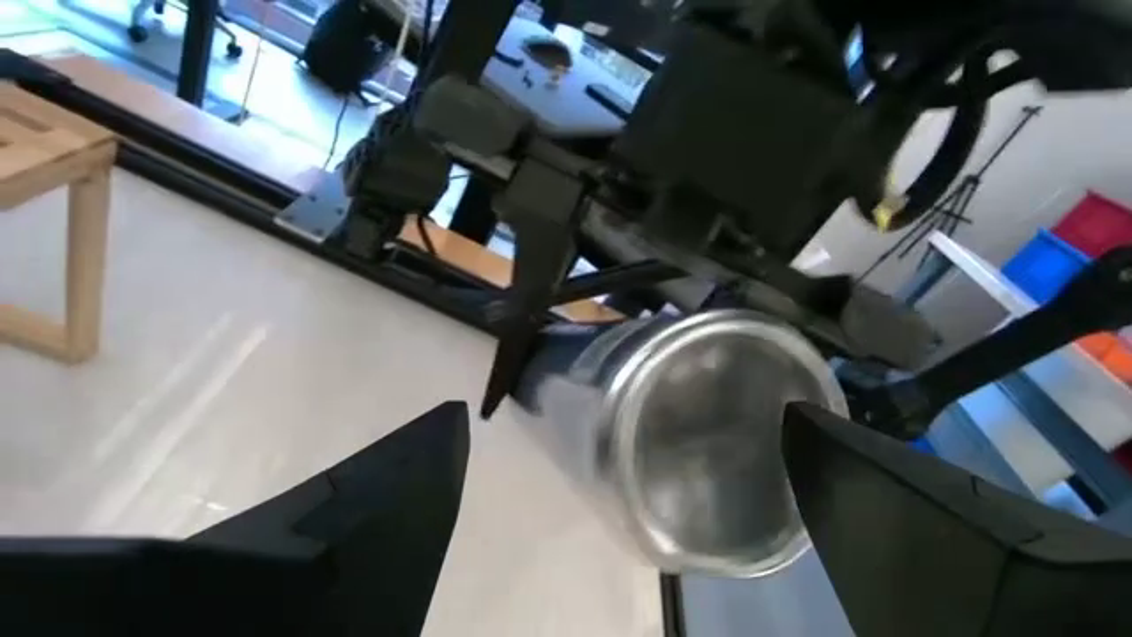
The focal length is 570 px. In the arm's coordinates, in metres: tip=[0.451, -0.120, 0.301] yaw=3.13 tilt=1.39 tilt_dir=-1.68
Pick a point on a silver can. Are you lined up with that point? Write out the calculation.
Silver can: pixel (655, 397)
Where the gripper would land if it went straight down: below the picture
Offset right in the picture ~ 0.010 m
Offset up in the picture ~ 0.014 m
Picture right, in the arm's axes = (cos(yaw), sin(yaw)) = (cos(3.13), sin(3.13)) = (-1.000, 0.012)
Picture up, in the arm's axes = (-sin(yaw), cos(yaw)) = (-0.012, -1.000)
Move = offset right * picture right + offset up * picture up = 0.010 * (-1.000, 0.012) + 0.014 * (-0.012, -1.000) = (-0.010, -0.014) m
New position = tip + move = (0.451, -0.120) + (-0.010, -0.014) = (0.441, -0.134) m
Length of the move = sqrt((-0.010)**2 + (-0.014)**2) = 0.017 m
Lined up (within 0.02 m)? 0.017 < 0.02, so yes
